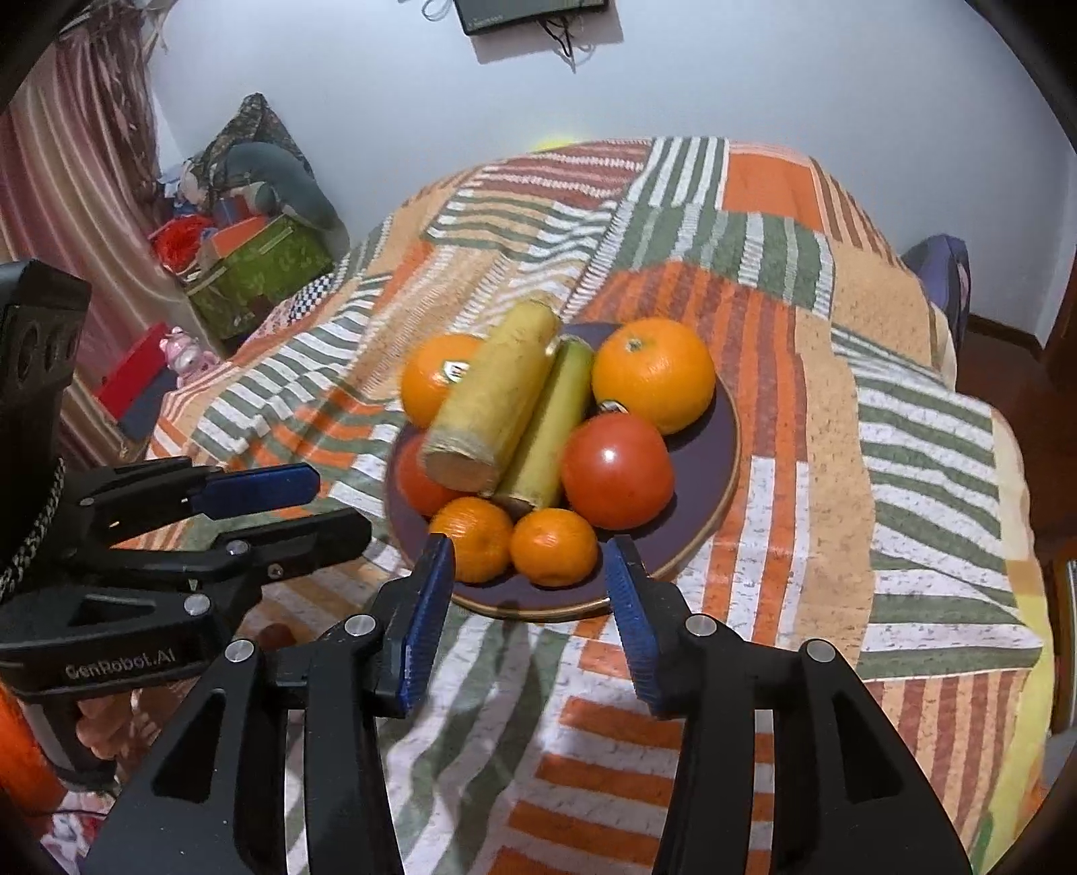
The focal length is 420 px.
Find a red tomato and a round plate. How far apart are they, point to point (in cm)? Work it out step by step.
Red tomato: at (614, 463), depth: about 16.0 cm
Round plate: at (705, 453), depth: about 18.3 cm
Offset in the image plane: about 4.9 cm
Depth offset = 18.3 - 16.0 = 2.3 cm
Straight-line distance = sqrt(offset in the image plane^2 + depth offset^2) = sqrt(4.9^2 + 2.3^2) = 5.4 cm
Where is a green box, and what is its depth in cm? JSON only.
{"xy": [286, 253], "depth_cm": 122.6}
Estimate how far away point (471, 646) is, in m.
0.162
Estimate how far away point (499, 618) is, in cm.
16.8
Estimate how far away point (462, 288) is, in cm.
35.2
